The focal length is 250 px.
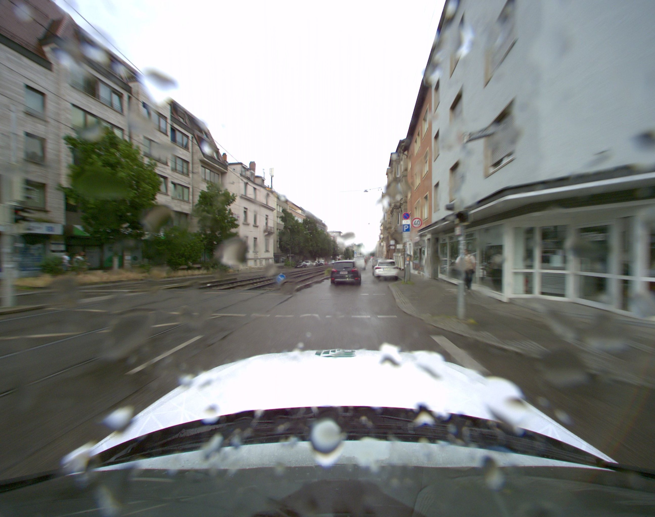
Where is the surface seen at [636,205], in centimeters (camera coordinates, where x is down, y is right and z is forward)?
(-100, 597, 480)

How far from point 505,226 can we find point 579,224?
5.03 feet

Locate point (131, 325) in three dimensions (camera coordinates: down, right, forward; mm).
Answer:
(1671, -4983, 6082)

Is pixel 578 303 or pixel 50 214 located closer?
pixel 578 303

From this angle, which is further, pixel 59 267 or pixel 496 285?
pixel 59 267

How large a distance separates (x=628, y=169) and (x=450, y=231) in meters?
8.25

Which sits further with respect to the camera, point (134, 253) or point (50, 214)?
point (134, 253)

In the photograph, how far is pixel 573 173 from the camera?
17.8 feet

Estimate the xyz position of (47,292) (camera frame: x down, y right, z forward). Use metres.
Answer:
(1.90, -15.22, 13.12)

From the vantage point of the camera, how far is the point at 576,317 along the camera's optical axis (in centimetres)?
525

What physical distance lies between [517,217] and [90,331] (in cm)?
1087

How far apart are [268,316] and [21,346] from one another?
184 inches

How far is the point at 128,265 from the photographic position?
915 inches

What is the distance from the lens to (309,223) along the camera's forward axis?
70301mm

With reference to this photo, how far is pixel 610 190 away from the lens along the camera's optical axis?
16.1ft

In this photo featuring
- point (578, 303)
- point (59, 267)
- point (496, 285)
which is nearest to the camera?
point (578, 303)

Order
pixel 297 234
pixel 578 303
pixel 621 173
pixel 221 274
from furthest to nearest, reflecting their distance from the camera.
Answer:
1. pixel 297 234
2. pixel 221 274
3. pixel 578 303
4. pixel 621 173

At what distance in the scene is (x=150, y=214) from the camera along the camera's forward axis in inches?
699

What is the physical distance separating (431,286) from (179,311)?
390 inches

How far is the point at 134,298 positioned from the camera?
10.2 m

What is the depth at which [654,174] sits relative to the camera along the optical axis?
4.04 meters

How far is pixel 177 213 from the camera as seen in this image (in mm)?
29383

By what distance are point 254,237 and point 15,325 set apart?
3477 centimetres
